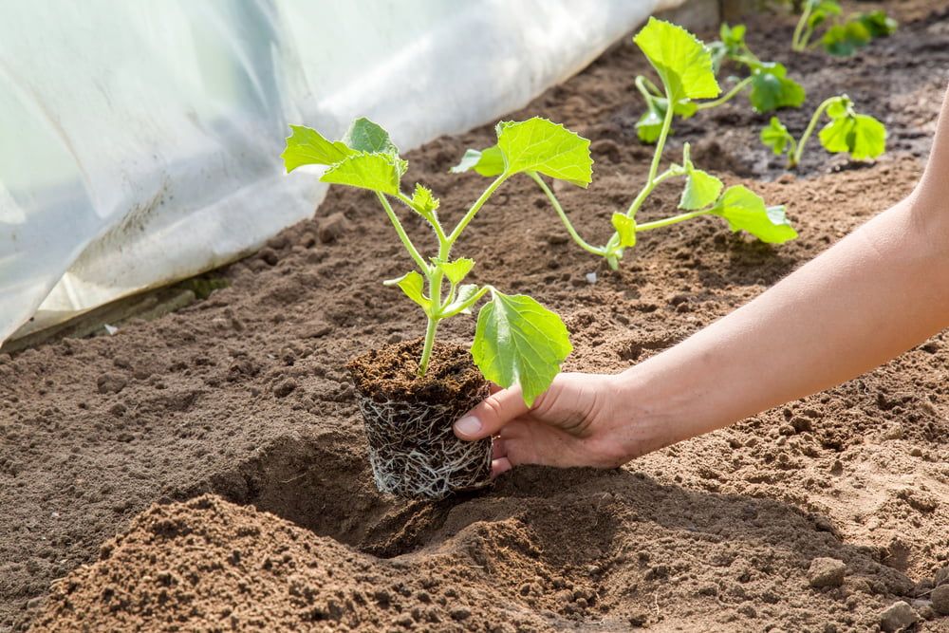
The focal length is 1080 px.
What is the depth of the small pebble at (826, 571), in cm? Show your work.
Edge pixels: (807, 572), (846, 572)
Physical span ≈ 5.7 cm
Span in the image = 846 - 807 = 39 px
Distance = focal length · physical span / span in the image = 1080 · 5.7 / 39 = 157.8 cm
